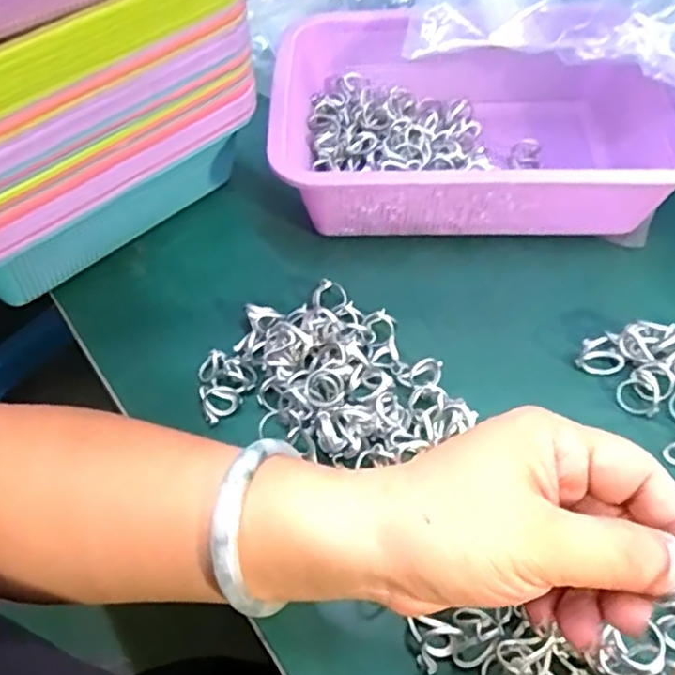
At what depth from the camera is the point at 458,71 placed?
59.8 cm

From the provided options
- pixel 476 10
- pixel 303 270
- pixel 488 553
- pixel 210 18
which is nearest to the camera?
pixel 488 553

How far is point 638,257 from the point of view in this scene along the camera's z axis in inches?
19.58

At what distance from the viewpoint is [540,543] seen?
0.647 ft

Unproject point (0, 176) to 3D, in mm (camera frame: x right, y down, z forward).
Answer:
(-193, -92, 364)

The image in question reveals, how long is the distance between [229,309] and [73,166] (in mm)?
137

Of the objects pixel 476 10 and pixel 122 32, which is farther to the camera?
pixel 476 10

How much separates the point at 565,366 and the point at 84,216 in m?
0.331

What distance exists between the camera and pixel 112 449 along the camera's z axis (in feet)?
0.853

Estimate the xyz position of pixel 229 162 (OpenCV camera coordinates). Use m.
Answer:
(-0.091, -0.146, 0.547)

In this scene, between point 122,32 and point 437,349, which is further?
point 437,349

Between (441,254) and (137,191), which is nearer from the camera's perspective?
(137,191)

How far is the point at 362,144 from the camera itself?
1.774 ft

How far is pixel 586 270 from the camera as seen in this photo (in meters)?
0.487

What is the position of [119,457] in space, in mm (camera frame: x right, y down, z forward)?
(-89, 49, 257)

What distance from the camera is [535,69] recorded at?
1.974 feet

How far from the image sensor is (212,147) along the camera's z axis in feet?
1.603

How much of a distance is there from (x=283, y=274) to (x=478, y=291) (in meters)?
0.143

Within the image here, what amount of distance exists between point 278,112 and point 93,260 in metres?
0.176

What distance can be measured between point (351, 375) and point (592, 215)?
21.9cm

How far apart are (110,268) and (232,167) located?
0.460 feet

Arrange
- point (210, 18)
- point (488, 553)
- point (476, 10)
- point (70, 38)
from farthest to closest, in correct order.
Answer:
point (476, 10)
point (210, 18)
point (70, 38)
point (488, 553)

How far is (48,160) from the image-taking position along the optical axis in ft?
1.250
